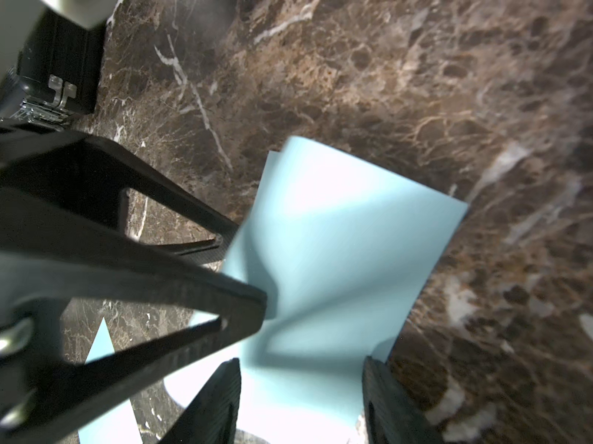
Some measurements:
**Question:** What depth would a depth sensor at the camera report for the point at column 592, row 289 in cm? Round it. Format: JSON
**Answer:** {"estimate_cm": 7}

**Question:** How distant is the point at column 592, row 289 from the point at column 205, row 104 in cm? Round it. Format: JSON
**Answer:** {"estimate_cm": 21}

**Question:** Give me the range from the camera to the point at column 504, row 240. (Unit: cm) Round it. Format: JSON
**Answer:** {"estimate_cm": 8}

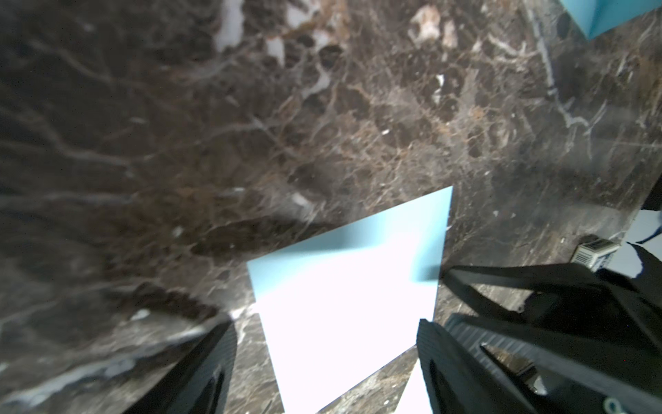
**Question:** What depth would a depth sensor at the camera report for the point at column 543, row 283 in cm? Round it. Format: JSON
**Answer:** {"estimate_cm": 13}

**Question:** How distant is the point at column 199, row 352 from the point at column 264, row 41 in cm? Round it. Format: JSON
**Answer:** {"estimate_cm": 9}

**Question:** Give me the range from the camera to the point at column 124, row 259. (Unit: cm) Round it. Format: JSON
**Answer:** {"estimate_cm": 7}

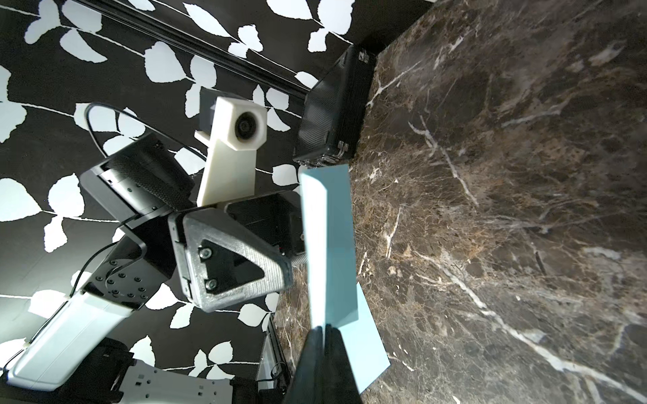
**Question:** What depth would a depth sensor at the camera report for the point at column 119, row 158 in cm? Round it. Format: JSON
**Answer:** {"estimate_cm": 18}

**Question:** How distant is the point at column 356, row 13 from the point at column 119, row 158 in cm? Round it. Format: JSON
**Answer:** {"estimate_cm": 46}

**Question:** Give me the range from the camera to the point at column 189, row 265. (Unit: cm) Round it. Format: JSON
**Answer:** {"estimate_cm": 15}

